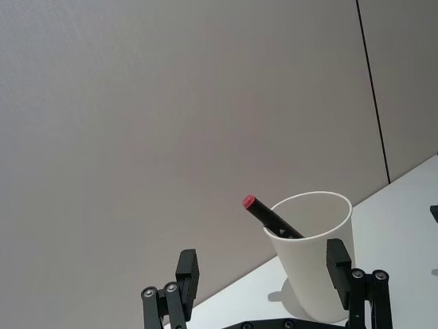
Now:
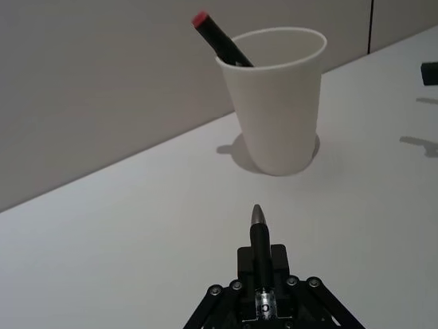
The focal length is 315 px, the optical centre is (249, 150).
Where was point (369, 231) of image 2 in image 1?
out of view
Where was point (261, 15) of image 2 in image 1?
[291, 173]
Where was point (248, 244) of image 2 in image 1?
out of view
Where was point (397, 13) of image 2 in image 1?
[405, 147]
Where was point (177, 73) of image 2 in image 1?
[229, 230]
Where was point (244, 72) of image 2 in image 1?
[290, 243]
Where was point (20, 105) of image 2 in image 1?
[110, 275]
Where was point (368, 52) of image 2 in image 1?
[389, 182]
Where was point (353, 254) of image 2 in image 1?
out of view
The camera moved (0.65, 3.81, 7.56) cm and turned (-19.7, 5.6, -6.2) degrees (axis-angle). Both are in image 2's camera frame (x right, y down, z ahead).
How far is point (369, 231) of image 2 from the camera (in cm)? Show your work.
Match in image 1: out of view, so can't triangulate
Depth by eye ≈ 23.1 cm
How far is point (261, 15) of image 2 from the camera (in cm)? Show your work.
Match in image 1: (291, 173)
Lens distortion: small
Corrected for the turn = (291, 173) rotated by (19.7, -5.6, 6.2) degrees = (264, 66)
Disparity in y = 66 − 15 = 51 px
Pixels from centre = 66 − 150 = -84 px
Depth = (focal length × move down − pixels from centre × move ahead) / disparity = (315 × 3.81 − (-84) × 7.56) / 51 = (1200.15 − (-635.04)) / 51 = 1835.19 / 51 = 36.0 cm
